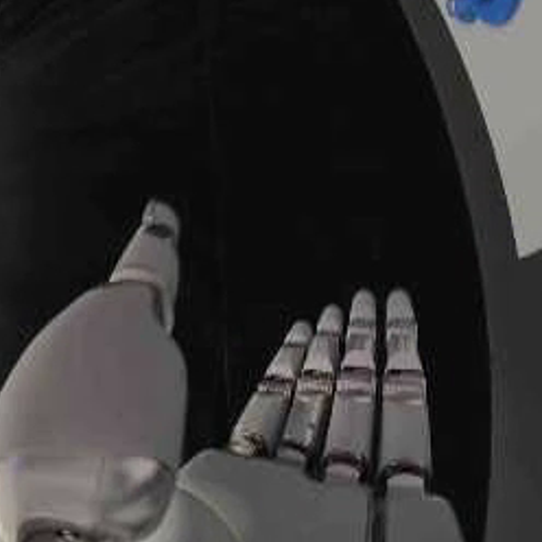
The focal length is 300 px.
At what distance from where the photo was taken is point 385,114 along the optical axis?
616mm

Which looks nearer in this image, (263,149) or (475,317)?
(475,317)

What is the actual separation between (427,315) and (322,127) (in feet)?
1.25

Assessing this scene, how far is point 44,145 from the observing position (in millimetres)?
822

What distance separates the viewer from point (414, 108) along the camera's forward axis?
59.9 cm

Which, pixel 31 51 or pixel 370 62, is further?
pixel 31 51

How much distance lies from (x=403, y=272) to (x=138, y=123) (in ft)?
2.38

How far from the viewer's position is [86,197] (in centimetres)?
74.4

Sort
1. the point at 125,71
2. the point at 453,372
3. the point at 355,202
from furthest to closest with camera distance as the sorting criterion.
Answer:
the point at 125,71
the point at 355,202
the point at 453,372

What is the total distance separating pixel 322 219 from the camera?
615mm

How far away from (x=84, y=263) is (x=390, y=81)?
863 mm

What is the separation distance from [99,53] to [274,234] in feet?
2.76

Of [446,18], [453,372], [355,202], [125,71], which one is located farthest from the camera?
[125,71]

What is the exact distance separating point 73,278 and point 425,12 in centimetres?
88.4

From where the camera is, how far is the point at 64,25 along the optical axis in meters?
0.92

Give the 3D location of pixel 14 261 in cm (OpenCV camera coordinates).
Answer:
(-86.9, -3.4, 77.2)

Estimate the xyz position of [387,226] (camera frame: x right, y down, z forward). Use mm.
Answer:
(229, -70, 567)

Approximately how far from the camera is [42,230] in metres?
0.76

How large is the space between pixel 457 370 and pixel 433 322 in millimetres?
82

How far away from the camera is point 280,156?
65.2 cm

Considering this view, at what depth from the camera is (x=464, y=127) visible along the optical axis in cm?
25.8

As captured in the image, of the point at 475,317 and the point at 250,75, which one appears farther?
the point at 250,75

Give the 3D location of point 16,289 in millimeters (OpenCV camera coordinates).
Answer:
(-837, 45, 752)
